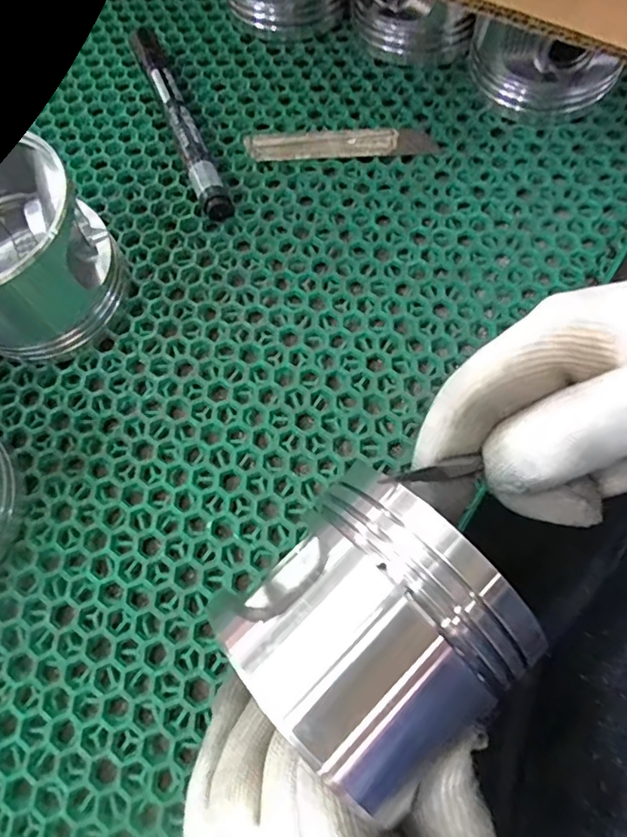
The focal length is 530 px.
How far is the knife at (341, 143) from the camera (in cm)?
29.2
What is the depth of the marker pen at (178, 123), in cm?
29.4
